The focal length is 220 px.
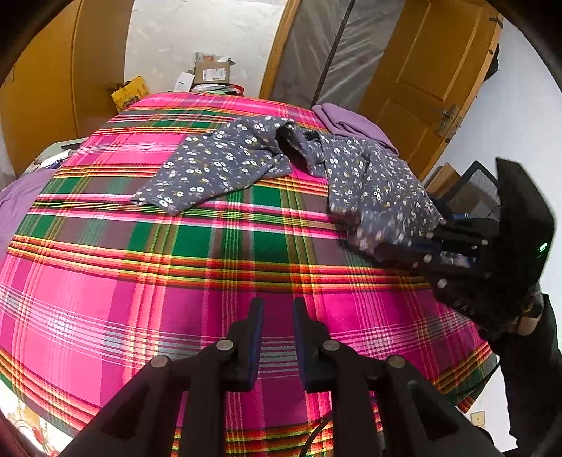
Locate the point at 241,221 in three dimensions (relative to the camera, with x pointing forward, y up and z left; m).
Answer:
(0.222, 0.025, 0.038)

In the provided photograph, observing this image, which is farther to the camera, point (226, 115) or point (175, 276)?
point (226, 115)

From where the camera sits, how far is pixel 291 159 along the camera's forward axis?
32.3cm

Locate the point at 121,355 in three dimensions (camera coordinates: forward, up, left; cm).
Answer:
(11.7, -8.4, 12.1)

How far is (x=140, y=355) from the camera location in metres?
0.122

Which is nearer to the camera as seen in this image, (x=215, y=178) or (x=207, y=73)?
(x=215, y=178)

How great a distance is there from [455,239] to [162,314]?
0.261 metres

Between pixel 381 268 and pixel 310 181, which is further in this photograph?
pixel 310 181

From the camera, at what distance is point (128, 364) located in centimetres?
11.5

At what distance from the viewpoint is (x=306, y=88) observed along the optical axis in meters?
1.359

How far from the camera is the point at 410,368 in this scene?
5.7cm

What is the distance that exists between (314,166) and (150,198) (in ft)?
0.722

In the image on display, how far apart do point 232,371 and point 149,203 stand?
212mm

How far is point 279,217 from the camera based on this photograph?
239 mm

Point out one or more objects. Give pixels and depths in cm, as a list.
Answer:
- grey floral garment (224, 165): 23.6 cm
- plaid blanket (147, 281): 15.8 cm
- folded purple cloth (351, 121): 48.2 cm

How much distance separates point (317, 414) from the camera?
0.126 meters

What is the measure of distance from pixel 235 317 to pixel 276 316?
0.110 feet

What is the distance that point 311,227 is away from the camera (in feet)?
0.793
